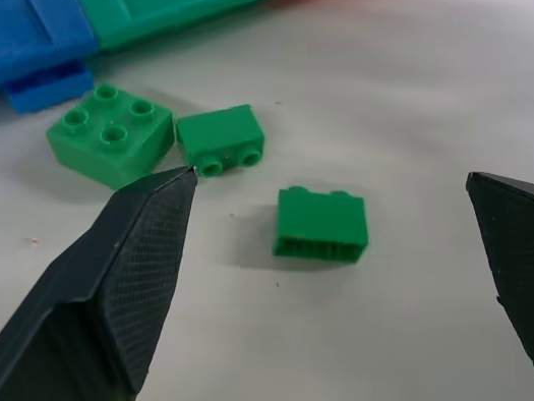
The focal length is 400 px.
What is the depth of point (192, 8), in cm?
17.3
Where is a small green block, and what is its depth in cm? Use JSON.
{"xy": [116, 135], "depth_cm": 14.0}
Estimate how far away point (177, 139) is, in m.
0.160
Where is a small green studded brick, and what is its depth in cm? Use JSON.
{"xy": [222, 140], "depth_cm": 14.9}
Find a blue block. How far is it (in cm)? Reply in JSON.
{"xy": [48, 88], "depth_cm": 15.6}
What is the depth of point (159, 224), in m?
0.076
